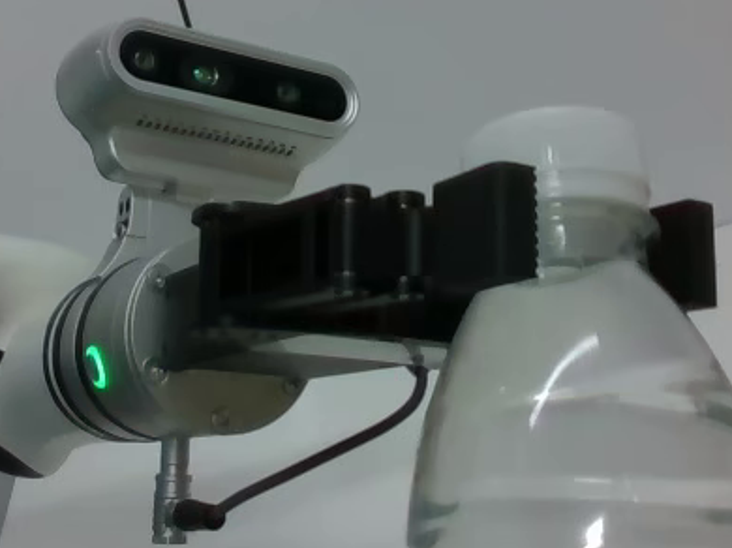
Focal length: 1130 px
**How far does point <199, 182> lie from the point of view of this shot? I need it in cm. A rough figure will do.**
37

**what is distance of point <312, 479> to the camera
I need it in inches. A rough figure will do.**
25

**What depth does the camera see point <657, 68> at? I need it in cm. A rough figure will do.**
85

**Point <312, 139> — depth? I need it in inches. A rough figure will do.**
14

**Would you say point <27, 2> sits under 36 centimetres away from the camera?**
No

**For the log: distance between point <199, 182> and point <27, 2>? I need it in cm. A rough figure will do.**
47

